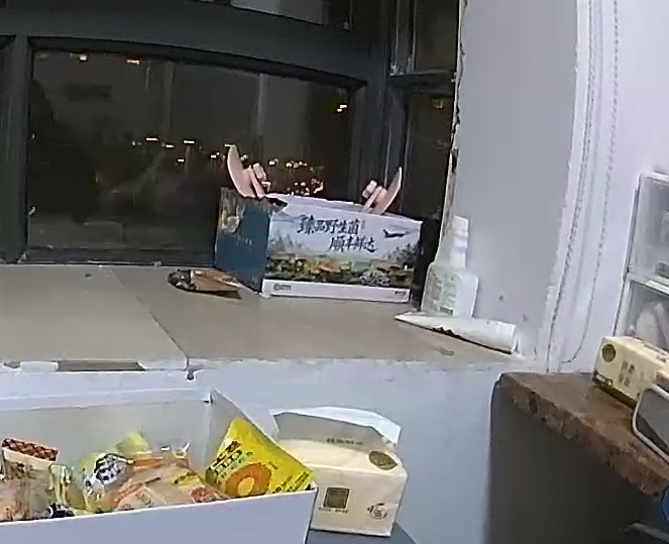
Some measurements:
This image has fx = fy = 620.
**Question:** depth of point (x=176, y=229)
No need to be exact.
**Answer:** 1.16 m

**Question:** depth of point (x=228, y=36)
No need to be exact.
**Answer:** 1.11 m

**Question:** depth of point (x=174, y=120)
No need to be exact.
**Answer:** 1.13 m

